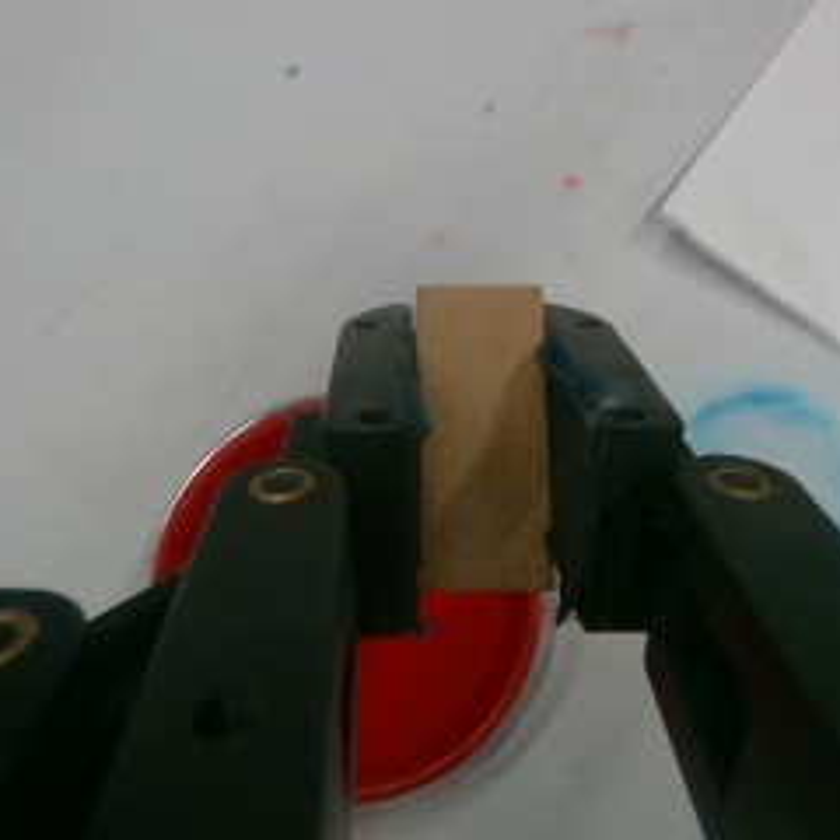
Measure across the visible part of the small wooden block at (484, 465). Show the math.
Actual size ≈ 3.9 cm
Edge pixels: (481, 287), (487, 588)
Apparent size = √((487 - 481)² + (588 - 287)²) = 301 px
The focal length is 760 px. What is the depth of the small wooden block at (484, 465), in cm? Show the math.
Distance from the camera = focal length · actual size / apparent size = 760 · 3.9 / 301 = 9.8 cm
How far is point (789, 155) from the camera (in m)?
0.18
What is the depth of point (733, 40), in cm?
18.6
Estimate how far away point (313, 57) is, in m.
0.19
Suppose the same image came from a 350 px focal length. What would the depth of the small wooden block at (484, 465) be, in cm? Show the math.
Distance from the camera = focal length · actual size / apparent size = 350 · 3.9 / 301 = 4.5 cm
